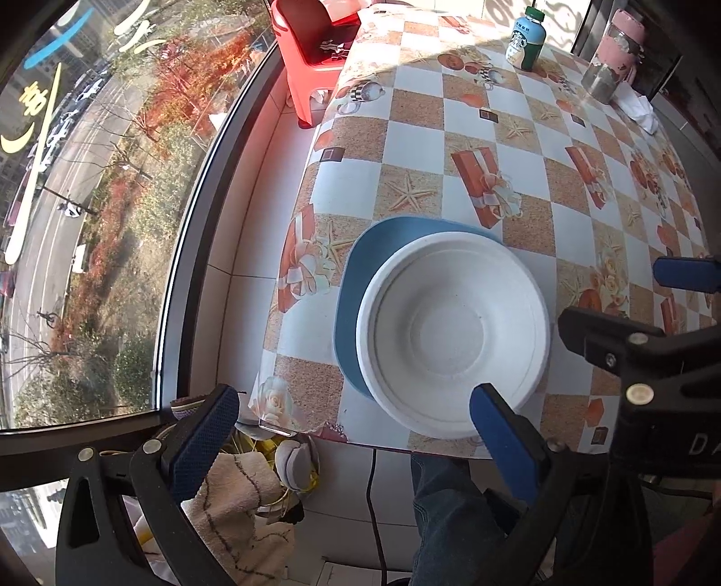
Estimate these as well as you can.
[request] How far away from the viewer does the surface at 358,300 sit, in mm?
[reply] 201 mm.
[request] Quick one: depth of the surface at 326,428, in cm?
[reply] 21.2 cm.
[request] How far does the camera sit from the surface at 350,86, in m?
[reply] 0.263 m.
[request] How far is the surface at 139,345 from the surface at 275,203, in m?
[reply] 0.619 m.
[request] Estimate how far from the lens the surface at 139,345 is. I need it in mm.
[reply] 621 mm.
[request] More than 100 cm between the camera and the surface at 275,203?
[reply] No.
